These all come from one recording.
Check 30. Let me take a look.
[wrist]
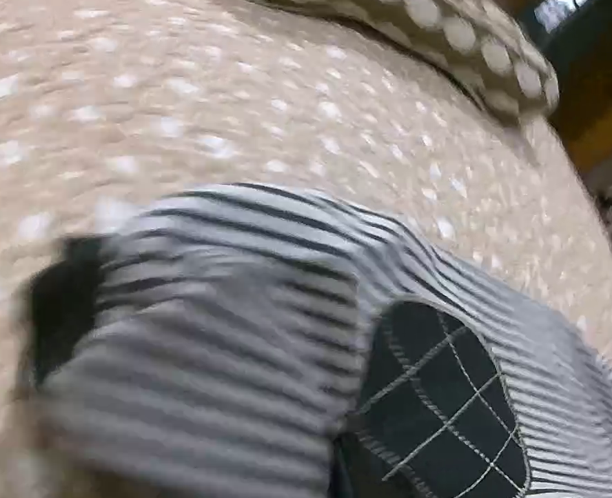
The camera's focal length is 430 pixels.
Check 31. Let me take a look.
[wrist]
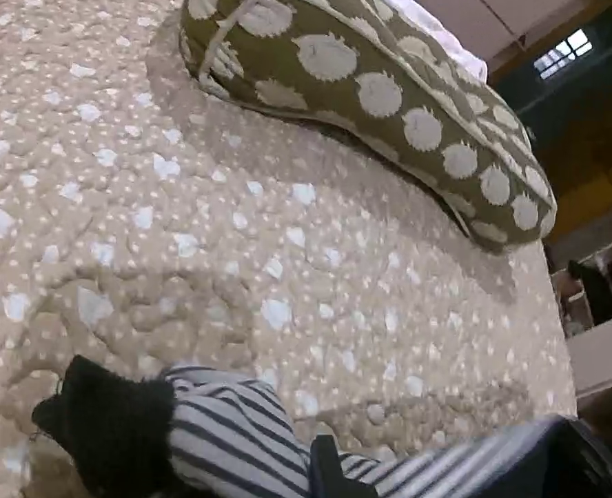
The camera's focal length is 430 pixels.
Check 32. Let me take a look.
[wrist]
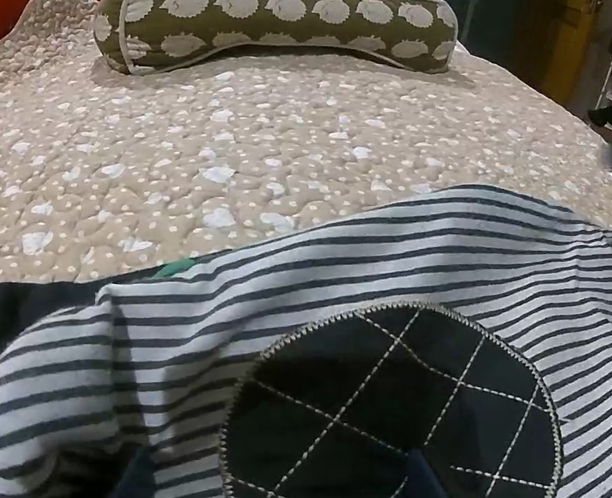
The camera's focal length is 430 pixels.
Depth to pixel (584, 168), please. I'd estimate 32.2 cm.
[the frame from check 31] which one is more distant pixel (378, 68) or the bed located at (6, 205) Pixel (378, 68) is further.
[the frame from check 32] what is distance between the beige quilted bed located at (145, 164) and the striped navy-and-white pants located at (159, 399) They're about 15.9 cm apart.
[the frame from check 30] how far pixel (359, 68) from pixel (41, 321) Just about 29.9 cm.
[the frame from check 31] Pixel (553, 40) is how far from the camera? It's about 216.8 cm away.
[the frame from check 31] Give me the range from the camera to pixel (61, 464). Pixel (61, 464) sits about 11.9 cm away.
